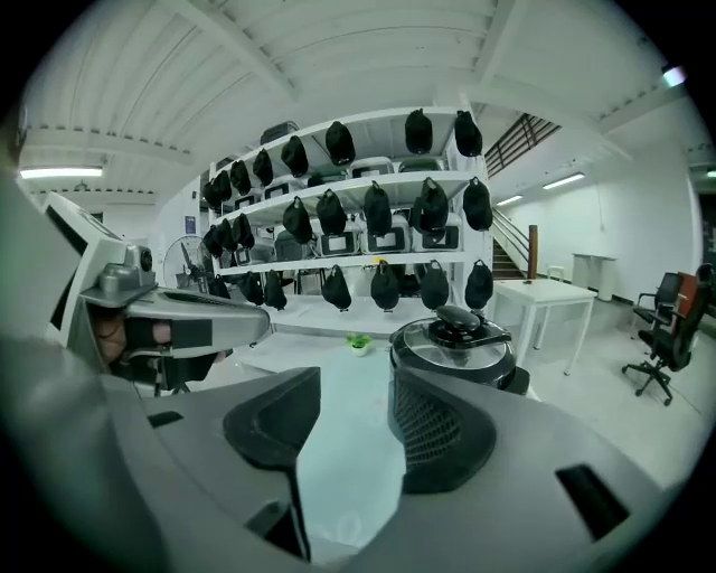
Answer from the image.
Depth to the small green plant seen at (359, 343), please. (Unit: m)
0.631
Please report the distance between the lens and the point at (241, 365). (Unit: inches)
55.9
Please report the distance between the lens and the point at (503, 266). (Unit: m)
3.486
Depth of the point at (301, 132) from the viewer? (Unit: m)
0.816
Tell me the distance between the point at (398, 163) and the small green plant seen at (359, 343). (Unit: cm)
143.1
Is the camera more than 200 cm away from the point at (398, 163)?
No.
